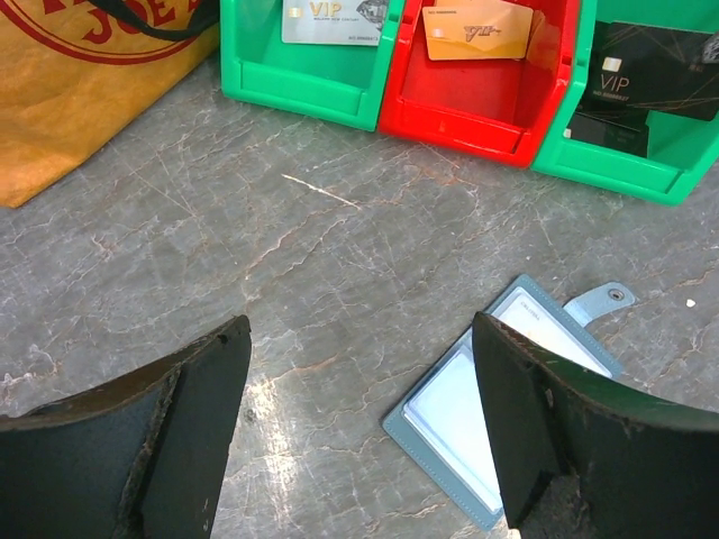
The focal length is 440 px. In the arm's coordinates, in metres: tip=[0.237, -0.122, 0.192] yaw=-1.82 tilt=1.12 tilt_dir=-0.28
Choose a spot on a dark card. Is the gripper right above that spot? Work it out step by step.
Dark card: pixel (649, 67)
Spot straight below the gripper: (349, 359)
Gap right in the picture ≈ 0.208 m
Gap up in the picture ≈ 0.196 m
Picture right, in the arm's axes = (cos(yaw), sin(yaw)) = (cos(-1.82), sin(-1.82)) = (-0.247, -0.969)
Picture up, in the arm's axes = (-sin(yaw), cos(yaw)) = (0.969, -0.247)
Move = gap right · picture right + gap up · picture up = 0.208 · (-0.247, -0.969) + 0.196 · (0.969, -0.247) = (0.139, -0.250) m
New position = tip + move = (0.237, -0.122) + (0.139, -0.250) = (0.376, -0.372) m
Distance to move = √(0.139² + (-0.250)²) = 0.286 m
Lined up (within 0.02 m)? 0.286 ≥ 0.02, so no
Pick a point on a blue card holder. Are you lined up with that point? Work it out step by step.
Blue card holder: pixel (435, 423)
Spot straight below the gripper: (349, 359)
Gap right in the picture ≈ 0.060 m
Gap up in the picture ≈ -0.045 m
Picture right, in the arm's axes = (cos(yaw), sin(yaw)) = (cos(-1.82), sin(-1.82)) = (-0.247, -0.969)
Picture up, in the arm's axes = (-sin(yaw), cos(yaw)) = (0.969, -0.247)
Move = gap right · picture right + gap up · picture up = 0.060 · (-0.247, -0.969) + (-0.045) · (0.969, -0.247) = (-0.058, -0.047) m
New position = tip + move = (0.237, -0.122) + (-0.058, -0.047) = (0.179, -0.169) m
Distance to move = √((-0.058)² + (-0.047)²) = 0.075 m
Lined up (within 0.02 m)? 0.075 ≥ 0.02, so no
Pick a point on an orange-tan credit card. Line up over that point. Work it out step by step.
Orange-tan credit card: pixel (485, 30)
Spot straight below the gripper: (349, 359)
Gap right in the picture ≈ 0.116 m
Gap up in the picture ≈ 0.279 m
Picture right, in the arm's axes = (cos(yaw), sin(yaw)) = (cos(-1.82), sin(-1.82)) = (-0.247, -0.969)
Picture up, in the arm's axes = (-sin(yaw), cos(yaw)) = (0.969, -0.247)
Move = gap right · picture right + gap up · picture up = 0.116 · (-0.247, -0.969) + 0.279 · (0.969, -0.247) = (0.242, -0.181) m
New position = tip + move = (0.237, -0.122) + (0.242, -0.181) = (0.479, -0.303) m
Distance to move = √(0.242² + (-0.181)²) = 0.302 m
Lined up already (within 0.02 m)? 0.302 ≥ 0.02, so no
